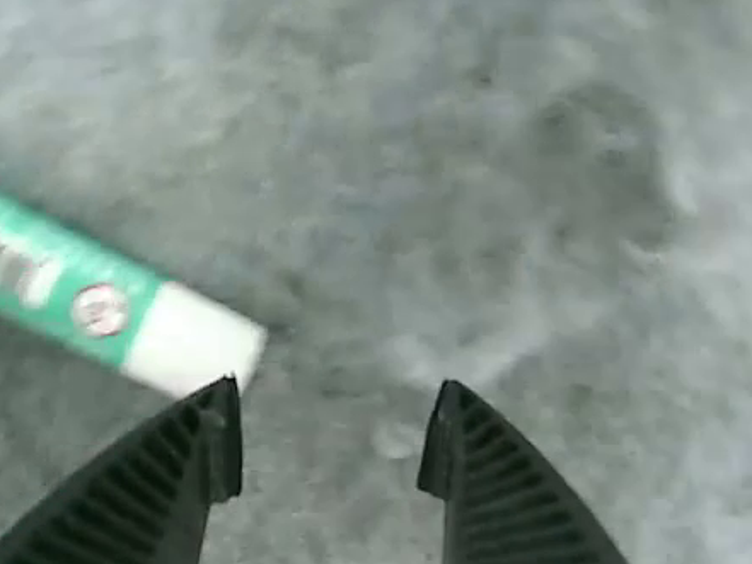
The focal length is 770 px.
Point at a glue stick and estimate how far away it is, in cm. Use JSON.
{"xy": [29, 278], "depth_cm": 14.6}
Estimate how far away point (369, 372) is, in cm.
16.5
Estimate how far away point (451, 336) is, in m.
0.164
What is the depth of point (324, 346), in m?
0.163
